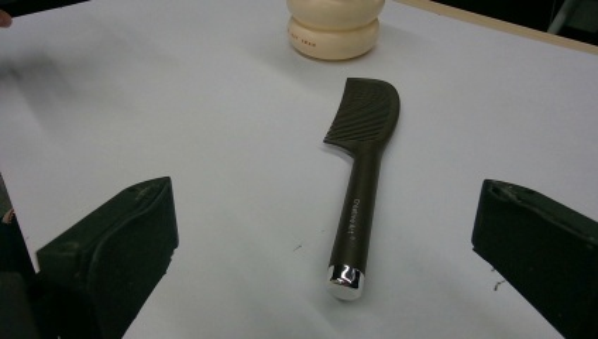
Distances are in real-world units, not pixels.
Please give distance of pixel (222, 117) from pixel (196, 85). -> Close to 63 millimetres.
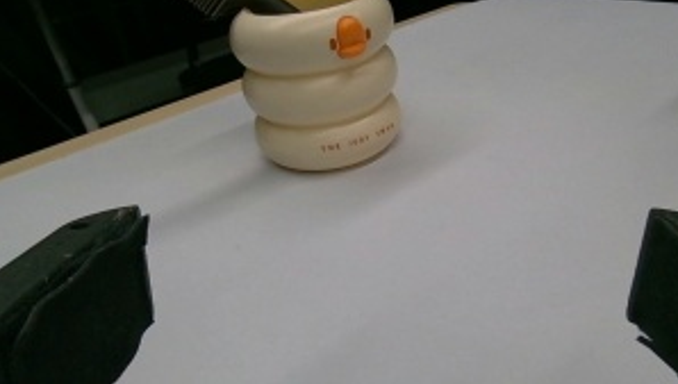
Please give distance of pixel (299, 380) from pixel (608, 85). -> Close to 347 millimetres.
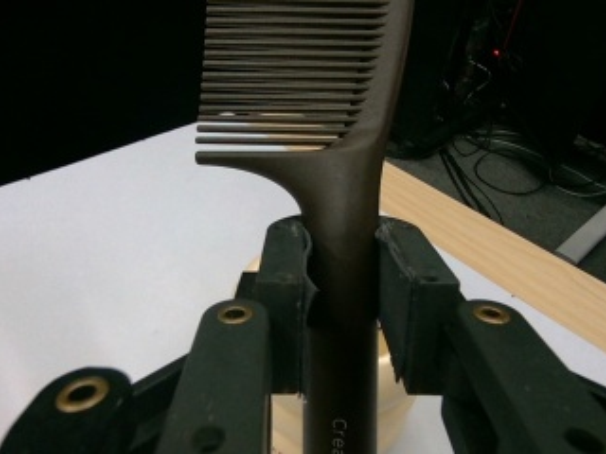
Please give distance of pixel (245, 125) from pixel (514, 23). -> Close to 1888 millimetres.
